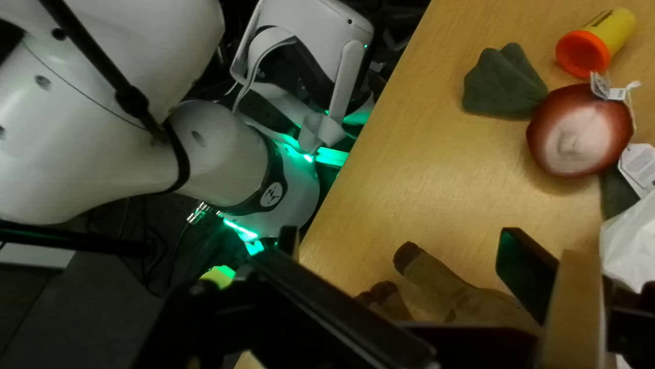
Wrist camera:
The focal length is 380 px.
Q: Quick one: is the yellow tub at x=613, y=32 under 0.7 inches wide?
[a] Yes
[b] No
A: b
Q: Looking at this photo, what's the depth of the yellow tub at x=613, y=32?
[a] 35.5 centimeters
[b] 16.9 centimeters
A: a
